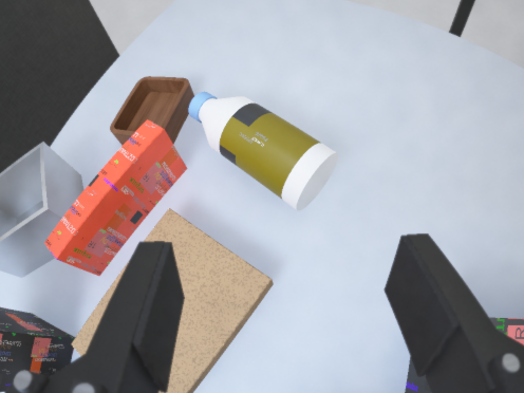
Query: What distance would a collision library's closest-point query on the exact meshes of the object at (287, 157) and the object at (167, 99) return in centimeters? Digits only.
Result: 2.0
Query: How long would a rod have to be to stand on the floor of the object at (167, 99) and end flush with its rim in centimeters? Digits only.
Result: 2.2
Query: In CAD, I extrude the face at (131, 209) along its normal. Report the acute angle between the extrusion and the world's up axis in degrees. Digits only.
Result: 90
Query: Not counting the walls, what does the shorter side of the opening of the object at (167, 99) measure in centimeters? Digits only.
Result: 6.0
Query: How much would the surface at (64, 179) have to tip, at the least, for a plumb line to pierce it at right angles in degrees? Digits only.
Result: 90
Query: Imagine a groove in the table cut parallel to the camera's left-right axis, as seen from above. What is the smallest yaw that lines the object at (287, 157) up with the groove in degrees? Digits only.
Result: 41
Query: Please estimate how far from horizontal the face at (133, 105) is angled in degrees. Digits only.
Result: 87
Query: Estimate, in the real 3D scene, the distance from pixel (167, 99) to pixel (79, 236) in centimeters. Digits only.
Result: 19.5
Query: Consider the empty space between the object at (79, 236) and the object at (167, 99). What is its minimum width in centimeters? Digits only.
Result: 1.3
